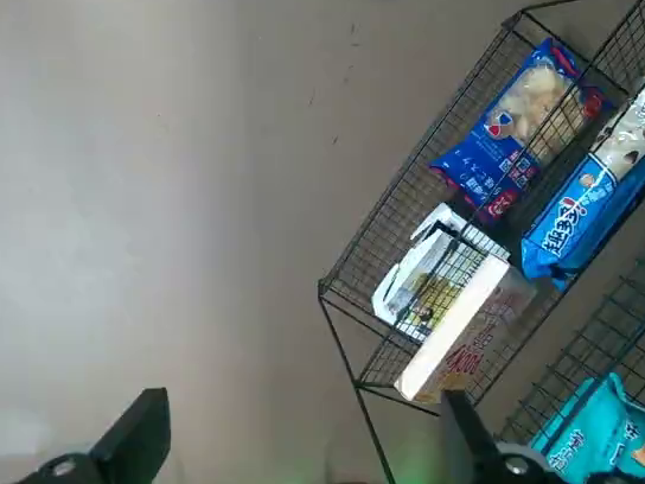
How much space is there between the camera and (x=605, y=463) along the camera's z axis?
0.740 feet

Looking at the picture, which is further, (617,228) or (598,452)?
(617,228)

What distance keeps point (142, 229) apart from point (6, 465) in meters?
0.420

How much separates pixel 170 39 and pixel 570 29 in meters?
0.486

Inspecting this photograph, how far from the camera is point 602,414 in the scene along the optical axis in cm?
22.4

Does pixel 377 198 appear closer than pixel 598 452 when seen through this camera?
No

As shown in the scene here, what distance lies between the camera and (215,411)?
65.9 cm

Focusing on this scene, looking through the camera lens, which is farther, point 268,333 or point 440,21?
point 268,333

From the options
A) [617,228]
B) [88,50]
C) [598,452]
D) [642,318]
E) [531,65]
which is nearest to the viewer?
[598,452]

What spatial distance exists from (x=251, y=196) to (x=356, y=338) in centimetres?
23.7

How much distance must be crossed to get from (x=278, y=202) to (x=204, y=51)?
20.4cm

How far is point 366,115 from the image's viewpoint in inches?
22.34

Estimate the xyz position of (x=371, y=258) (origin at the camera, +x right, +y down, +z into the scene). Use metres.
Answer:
(0.065, 0.021, 0.604)

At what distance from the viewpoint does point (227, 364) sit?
25.33 inches

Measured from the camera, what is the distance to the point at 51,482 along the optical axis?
0.093 meters

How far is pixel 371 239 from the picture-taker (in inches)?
23.59

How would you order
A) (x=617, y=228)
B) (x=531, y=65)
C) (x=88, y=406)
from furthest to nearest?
(x=88, y=406) > (x=531, y=65) > (x=617, y=228)

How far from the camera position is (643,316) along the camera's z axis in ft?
1.999

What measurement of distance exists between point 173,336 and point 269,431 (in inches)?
7.60

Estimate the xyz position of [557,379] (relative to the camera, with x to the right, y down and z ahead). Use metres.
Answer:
(0.327, 0.191, 0.631)

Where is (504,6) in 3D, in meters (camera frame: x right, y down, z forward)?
(0.218, -0.282, 0.536)

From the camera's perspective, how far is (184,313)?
0.629 m

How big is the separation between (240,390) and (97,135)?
389 mm
